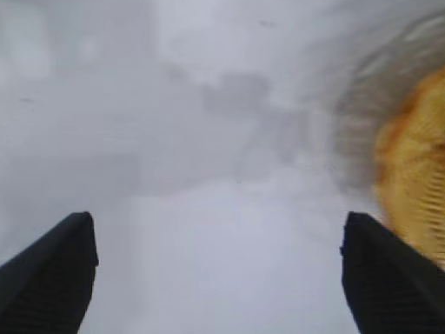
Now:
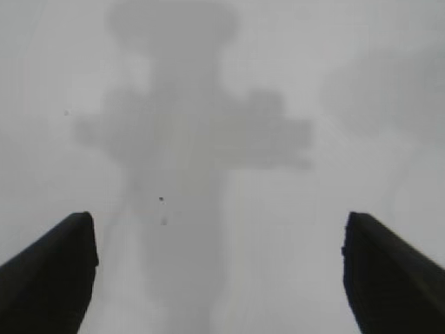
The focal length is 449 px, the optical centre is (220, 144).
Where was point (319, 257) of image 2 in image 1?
out of view
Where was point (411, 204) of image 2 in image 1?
[210, 331]
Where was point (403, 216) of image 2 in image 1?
out of view
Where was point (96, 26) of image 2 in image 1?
out of view
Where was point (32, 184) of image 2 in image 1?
out of view
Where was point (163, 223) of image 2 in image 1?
out of view
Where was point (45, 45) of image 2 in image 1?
out of view
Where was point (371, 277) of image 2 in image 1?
on the gripper
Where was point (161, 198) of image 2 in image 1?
out of view
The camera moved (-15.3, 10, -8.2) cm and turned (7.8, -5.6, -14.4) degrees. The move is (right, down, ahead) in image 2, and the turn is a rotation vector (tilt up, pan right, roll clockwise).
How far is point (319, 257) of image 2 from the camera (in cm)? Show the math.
Match in image 1: out of view, so can't triangulate
Estimated depth ≈ 34.4 cm
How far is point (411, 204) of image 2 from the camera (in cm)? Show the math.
Match in image 1: (210, 331)
Lens distortion: small
With the camera's turn undone = (210, 331) rotated by (-7.8, 5.6, 14.4) degrees = (197, 403)
Parallax in x = 197 - 411 = -214 px
Pixels from centre = 197 - 220 = -23 px
Depth = (focal length * move right - pixels from centre * move ahead) / parallax = (449 * (-15.3) - (-23) * (-8.2)) / (-214) = (-6869.7 - 188.6) / (-214) = -7058.3 / (-214) = 33.0 cm
